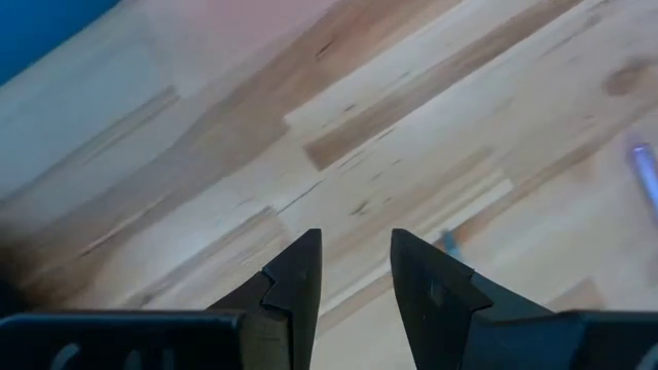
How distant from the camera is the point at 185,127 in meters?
0.22

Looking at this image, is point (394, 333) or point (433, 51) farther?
point (394, 333)

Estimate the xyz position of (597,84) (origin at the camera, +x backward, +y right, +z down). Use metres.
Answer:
(-0.238, 0.192, -0.075)

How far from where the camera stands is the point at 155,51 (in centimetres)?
21.0

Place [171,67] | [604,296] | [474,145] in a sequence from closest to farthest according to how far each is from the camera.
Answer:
[171,67] < [474,145] < [604,296]

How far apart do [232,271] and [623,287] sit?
0.992 ft

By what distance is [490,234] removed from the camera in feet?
0.81

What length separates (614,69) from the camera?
23.7 centimetres

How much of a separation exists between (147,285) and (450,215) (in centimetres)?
22.0

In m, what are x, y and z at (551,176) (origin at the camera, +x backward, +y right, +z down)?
(-0.244, 0.162, -0.009)

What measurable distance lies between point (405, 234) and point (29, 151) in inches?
9.70

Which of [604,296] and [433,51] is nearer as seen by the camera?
[433,51]

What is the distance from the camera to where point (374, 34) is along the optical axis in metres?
0.22

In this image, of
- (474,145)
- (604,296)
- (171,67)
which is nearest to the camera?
(171,67)

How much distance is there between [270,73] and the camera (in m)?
0.22

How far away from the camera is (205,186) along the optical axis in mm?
224

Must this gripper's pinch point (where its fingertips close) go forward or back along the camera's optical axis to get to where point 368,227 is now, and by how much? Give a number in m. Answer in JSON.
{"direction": "forward", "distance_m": 0.128}

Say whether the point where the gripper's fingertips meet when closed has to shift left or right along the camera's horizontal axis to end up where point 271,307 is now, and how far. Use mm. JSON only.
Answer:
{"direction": "left", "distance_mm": 21}

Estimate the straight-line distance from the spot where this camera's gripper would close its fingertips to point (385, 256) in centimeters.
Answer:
13.8

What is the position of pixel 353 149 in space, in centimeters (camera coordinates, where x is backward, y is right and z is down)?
(-22.9, 1.5, -2.7)

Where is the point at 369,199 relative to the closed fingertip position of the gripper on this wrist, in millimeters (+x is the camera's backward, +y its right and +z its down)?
(-125, 17, -11)

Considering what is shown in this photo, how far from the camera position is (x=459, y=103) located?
231mm

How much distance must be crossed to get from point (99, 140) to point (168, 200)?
0.190 ft

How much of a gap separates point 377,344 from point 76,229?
227 millimetres

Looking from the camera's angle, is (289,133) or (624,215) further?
(624,215)

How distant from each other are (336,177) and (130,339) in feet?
0.65

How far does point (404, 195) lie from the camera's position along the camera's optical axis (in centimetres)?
23.7
